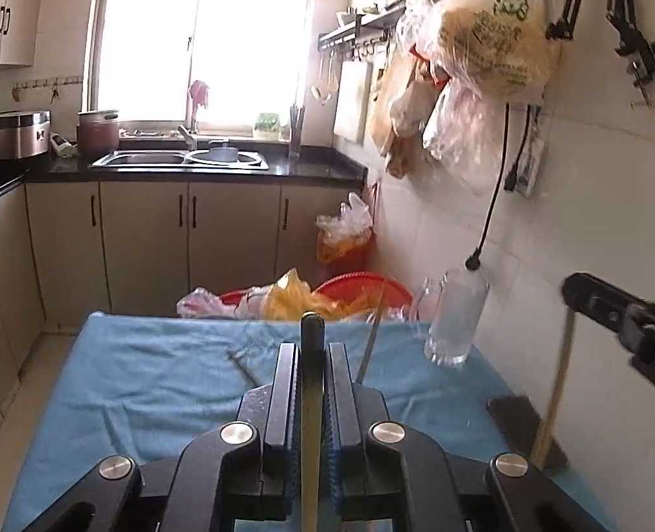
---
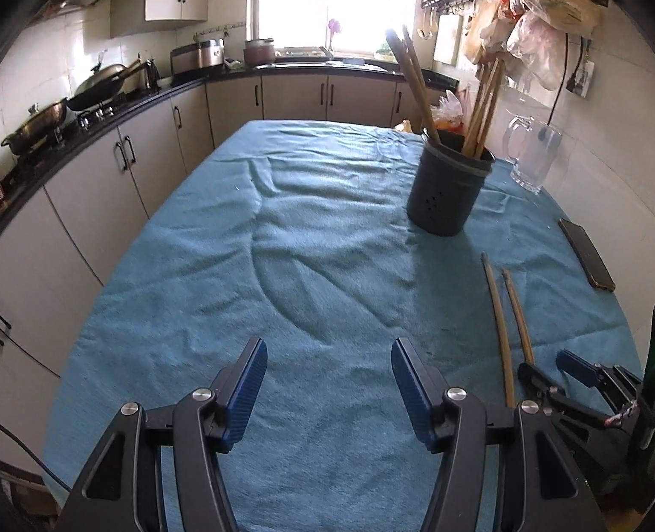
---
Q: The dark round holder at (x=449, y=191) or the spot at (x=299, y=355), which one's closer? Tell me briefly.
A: It looks like the spot at (x=299, y=355) is nearer.
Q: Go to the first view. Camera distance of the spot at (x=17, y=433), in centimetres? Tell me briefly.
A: Around 100.5cm.
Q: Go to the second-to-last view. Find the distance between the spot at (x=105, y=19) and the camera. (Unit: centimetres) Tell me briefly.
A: 155.9cm.
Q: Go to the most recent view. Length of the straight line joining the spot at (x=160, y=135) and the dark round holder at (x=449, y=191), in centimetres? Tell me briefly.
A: Close to 124.3cm.
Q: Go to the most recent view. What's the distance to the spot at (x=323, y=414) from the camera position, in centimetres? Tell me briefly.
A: It's about 14.7cm away.
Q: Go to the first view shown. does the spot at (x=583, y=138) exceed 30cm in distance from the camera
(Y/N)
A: Y
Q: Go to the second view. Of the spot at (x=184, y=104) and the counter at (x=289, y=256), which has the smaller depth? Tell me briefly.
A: That's the counter at (x=289, y=256).
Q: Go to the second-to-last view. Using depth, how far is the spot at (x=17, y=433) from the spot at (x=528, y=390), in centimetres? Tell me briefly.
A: About 158.7cm, straight-line.
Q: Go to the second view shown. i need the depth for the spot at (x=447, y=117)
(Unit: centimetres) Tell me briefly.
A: 102.5cm.
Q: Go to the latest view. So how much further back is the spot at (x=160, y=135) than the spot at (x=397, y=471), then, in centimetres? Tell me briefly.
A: The spot at (x=160, y=135) is 80.0cm farther back.
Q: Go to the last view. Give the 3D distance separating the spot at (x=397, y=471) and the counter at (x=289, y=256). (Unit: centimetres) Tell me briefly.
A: Just about 19.6cm.
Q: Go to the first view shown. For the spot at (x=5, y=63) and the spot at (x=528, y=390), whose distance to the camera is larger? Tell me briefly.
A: I think the spot at (x=5, y=63).
